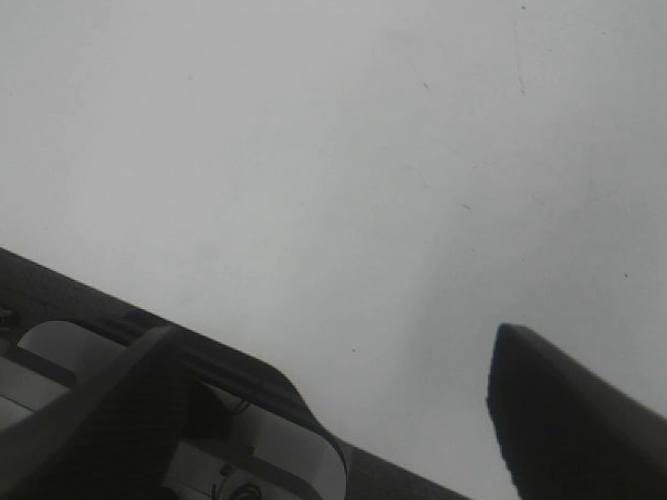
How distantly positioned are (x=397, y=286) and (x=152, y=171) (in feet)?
0.583

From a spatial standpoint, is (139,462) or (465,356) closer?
(139,462)

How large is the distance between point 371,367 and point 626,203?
0.182m

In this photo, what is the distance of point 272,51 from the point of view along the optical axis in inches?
13.80

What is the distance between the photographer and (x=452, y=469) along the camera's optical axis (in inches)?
13.00

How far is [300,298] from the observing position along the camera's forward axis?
34.5 centimetres

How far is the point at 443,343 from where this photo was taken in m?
0.332

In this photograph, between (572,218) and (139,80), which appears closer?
(572,218)

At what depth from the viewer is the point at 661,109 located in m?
0.325

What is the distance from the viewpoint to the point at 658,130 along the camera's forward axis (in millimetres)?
325

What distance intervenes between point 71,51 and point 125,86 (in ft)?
0.152

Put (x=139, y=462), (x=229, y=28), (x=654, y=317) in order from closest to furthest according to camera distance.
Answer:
(x=139, y=462) → (x=654, y=317) → (x=229, y=28)

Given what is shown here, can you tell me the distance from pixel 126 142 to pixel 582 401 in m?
0.341

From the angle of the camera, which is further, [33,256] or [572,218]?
[33,256]

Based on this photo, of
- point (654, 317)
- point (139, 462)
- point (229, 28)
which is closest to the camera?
point (139, 462)

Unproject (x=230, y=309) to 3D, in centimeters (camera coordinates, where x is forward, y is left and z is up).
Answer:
(35.1, 6.6, -3.8)

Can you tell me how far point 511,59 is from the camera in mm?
335

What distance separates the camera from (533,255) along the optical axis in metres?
0.328

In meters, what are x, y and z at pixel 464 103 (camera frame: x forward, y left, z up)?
(0.337, -0.082, 0.092)

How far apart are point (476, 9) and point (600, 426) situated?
31.8 centimetres

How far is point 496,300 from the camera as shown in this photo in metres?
0.330

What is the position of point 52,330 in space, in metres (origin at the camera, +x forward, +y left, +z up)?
(0.854, 0.434, -0.124)

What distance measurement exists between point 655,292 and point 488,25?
19.0 cm
